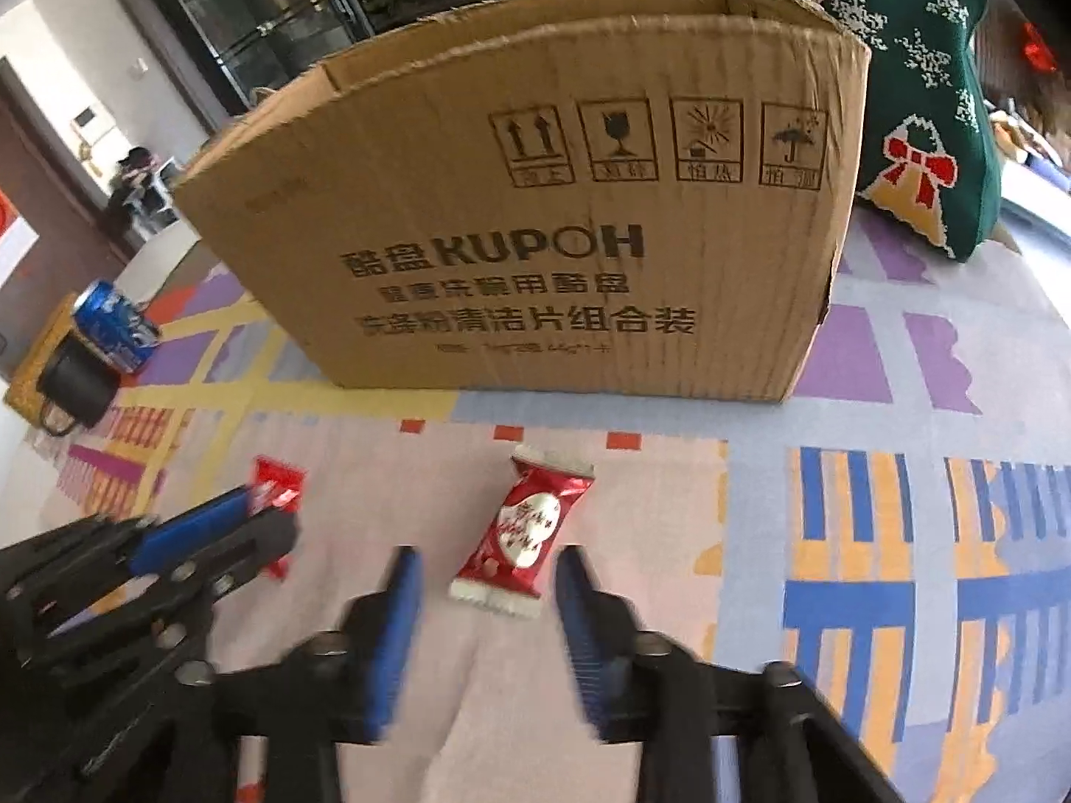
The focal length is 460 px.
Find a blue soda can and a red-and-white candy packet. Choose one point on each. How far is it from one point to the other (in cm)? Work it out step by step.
Blue soda can: pixel (106, 315), depth: about 33.3 cm
Red-and-white candy packet: pixel (500, 572), depth: about 15.8 cm
Gap in the image plane: about 43.4 cm
Depth gap = 33.3 - 15.8 = 17.5 cm
Straight-line distance = sqrt(gap in the image plane^2 + depth gap^2) = sqrt(43.4^2 + 17.5^2) = 46.8 cm
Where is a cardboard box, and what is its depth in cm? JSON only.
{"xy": [590, 186], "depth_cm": 10.3}
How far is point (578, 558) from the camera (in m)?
0.112
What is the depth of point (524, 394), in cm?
20.9
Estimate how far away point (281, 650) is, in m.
0.183
